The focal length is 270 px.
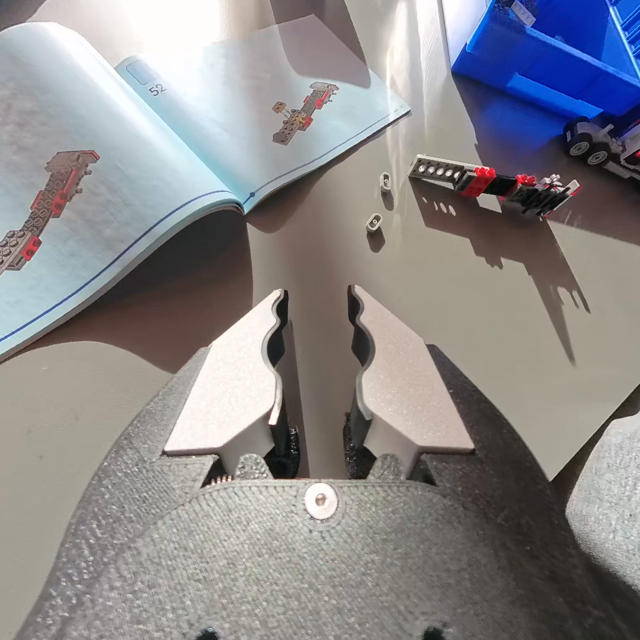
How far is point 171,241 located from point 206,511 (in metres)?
0.144

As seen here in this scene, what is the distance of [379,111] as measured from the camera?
23.1 cm

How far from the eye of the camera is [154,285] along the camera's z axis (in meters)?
0.142

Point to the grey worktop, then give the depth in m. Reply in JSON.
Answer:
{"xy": [450, 311], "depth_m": 0.189}

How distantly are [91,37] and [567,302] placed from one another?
397 mm

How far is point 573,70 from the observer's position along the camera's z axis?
0.257 metres

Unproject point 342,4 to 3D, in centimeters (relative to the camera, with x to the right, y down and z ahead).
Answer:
(2.3, -31.1, 26.5)

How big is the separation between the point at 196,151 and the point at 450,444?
0.203 m

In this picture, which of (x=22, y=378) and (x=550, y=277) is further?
(x=550, y=277)

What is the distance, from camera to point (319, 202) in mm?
187

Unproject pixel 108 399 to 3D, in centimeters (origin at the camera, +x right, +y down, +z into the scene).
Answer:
(-9.6, 3.6, 12.2)

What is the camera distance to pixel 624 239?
27.3 centimetres

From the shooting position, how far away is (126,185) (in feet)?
0.426

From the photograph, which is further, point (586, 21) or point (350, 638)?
point (586, 21)

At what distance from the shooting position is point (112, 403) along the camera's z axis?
12.2cm

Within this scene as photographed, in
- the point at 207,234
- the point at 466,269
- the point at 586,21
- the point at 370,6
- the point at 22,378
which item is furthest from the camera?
the point at 586,21

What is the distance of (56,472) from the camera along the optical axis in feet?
0.361

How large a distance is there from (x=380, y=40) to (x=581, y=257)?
28.3cm
